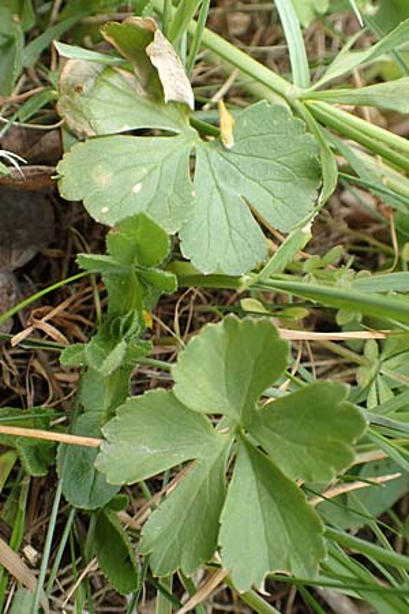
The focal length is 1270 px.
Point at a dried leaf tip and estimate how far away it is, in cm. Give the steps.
Location: (225, 126)
Opposite edges: (221, 100), (229, 148)
Size in the image = √((229 − 221)² + (148 − 100)²) = 49 px
Physical size ≈ 1.1 cm
Distance from the camera = focal length × physical size / size in the image = 1270 × 1.1 / 49 = 28.5 cm
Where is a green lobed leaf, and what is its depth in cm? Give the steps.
Location: (250, 187)
Opposite edges: (202, 270), (292, 116)
Size in the image = √((292 − 202)² + (270 − 116)²) = 178 px
Physical size ≈ 4.0 cm
Distance from the camera = focal length × physical size / size in the image = 1270 × 4.0 / 178 = 28.5 cm
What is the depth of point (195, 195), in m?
0.28
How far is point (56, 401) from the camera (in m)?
0.31
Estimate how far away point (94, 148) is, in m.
0.28
